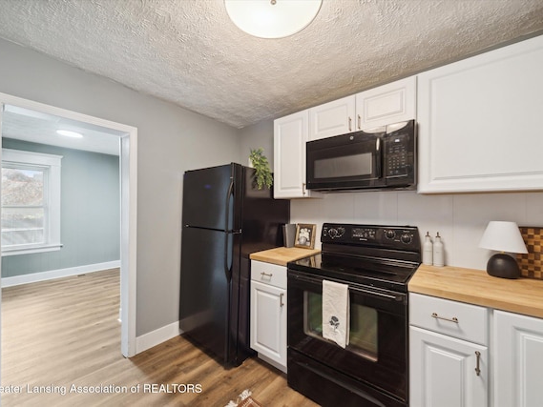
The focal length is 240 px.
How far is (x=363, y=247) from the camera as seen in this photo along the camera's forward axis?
2039 millimetres

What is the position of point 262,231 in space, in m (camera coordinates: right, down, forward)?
(-0.09, 0.26, 2.23)

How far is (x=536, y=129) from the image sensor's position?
4.23 ft

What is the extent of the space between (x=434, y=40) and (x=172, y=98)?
2.11 m

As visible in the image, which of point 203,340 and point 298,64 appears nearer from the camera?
point 298,64

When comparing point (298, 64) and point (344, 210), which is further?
point (344, 210)

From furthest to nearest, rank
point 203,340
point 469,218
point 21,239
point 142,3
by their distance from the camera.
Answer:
point 21,239 → point 203,340 → point 469,218 → point 142,3

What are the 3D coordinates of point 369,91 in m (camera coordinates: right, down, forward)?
(0.70, -0.81, 1.76)

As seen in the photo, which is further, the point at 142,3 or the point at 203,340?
the point at 203,340

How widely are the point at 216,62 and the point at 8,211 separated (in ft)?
14.9

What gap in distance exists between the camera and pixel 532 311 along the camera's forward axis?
1.09 meters

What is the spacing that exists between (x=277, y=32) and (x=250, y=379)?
2.29 metres

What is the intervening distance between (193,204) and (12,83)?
1484 millimetres

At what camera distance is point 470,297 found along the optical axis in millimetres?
1201

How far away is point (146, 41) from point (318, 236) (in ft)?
6.76

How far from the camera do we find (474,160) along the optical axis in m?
1.44

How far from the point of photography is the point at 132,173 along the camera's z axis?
6.80ft

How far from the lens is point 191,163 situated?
101 inches

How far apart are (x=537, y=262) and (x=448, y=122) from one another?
0.98 m

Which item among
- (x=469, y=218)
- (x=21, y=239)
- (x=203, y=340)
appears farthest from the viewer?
(x=21, y=239)

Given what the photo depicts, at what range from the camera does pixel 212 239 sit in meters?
2.09

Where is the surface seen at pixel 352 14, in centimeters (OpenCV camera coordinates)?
(43, -101, 130)

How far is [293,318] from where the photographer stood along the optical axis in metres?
1.78
